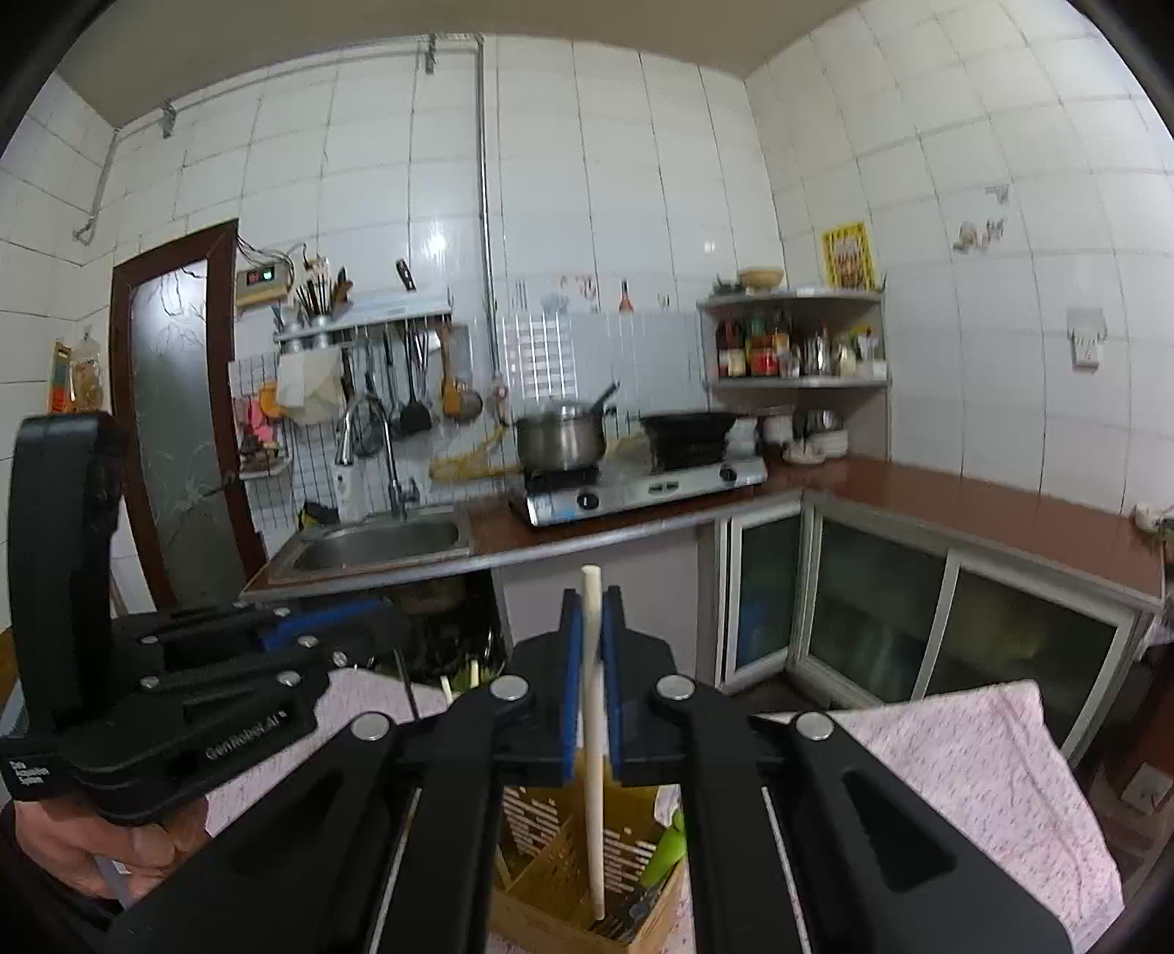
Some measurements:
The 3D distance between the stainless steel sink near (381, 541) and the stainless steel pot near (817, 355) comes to 155.0 centimeters.
